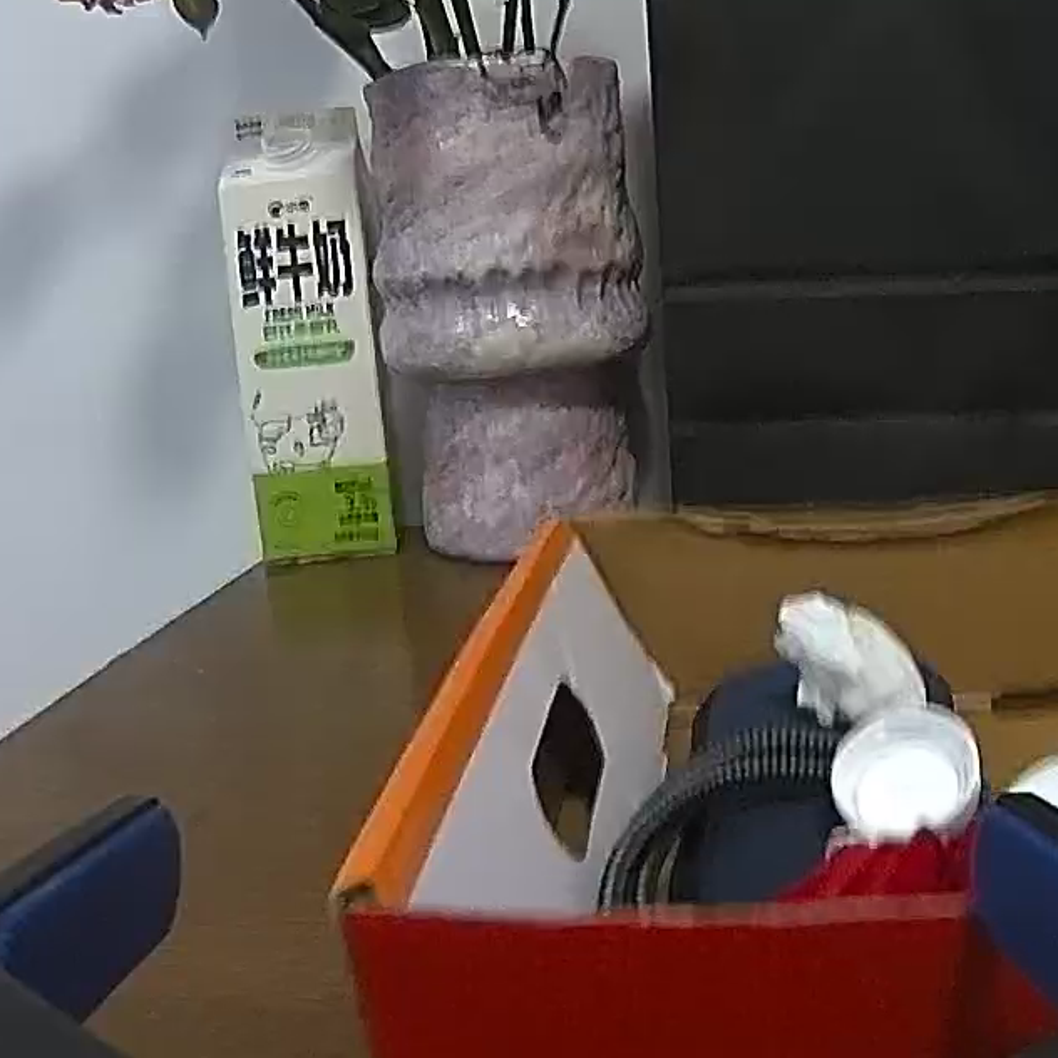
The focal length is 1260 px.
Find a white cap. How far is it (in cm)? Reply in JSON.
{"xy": [909, 765], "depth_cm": 24.6}
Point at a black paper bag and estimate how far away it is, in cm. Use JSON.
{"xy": [926, 179], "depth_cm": 54.4}
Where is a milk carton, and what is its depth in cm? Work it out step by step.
Pixel: (307, 347)
Edge pixels: (236, 344), (372, 330)
Size in pixels = √((372 − 236)² + (344 − 330)²) = 137 px
Actual size ≈ 7.3 cm
Depth = focal length × actual size ÷ size in pixels = 1260 × 7.3 ÷ 137 = 67.1 cm
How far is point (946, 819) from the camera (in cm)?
23.4
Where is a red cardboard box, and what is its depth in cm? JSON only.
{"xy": [658, 1008], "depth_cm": 16.5}
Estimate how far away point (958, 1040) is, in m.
0.160
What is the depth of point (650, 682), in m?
0.389
